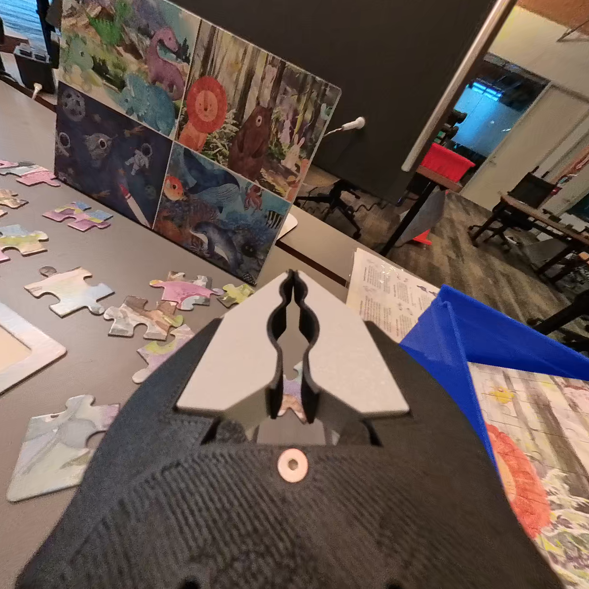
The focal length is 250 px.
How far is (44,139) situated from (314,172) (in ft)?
1.401

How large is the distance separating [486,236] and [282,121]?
502.3 cm

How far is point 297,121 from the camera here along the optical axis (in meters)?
0.245

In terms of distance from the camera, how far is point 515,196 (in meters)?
3.731

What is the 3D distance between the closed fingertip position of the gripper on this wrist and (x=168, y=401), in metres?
0.103

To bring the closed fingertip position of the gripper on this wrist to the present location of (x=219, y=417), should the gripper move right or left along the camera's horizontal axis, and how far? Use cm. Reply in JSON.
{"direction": "left", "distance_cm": 1.9}

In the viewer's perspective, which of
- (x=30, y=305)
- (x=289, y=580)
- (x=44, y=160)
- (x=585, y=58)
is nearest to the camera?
(x=289, y=580)

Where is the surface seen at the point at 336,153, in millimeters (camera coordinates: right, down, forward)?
(46, -157, 276)

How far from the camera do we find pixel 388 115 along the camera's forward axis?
0.258m

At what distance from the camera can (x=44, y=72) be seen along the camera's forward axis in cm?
47.4

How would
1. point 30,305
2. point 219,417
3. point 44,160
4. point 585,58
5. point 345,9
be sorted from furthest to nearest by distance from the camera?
point 585,58 > point 44,160 > point 345,9 > point 30,305 > point 219,417

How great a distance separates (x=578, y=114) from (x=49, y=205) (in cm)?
758.7

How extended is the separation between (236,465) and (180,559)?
0.048 ft

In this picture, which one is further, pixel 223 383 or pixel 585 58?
pixel 585 58

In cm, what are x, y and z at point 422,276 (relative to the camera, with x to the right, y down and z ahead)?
(112.7, -16.1, 218.0)

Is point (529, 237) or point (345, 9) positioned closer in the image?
point (345, 9)

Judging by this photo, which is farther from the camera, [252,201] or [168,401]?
[252,201]

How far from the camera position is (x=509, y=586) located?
3.7 centimetres

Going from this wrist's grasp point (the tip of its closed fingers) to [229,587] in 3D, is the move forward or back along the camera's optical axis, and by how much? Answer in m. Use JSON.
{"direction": "back", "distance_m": 0.116}

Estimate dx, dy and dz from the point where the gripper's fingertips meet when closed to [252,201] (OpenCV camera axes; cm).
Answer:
(-4.7, -9.1, 12.8)

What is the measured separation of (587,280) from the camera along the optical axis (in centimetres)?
356.5

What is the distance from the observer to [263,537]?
0.134 feet

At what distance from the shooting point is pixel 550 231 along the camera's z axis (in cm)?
330.7

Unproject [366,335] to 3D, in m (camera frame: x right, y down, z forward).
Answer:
(0.026, 0.015, 0.088)

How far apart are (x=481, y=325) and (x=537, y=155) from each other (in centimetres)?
718.7

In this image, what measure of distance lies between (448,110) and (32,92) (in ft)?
2.364

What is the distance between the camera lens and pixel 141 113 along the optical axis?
10.85 inches
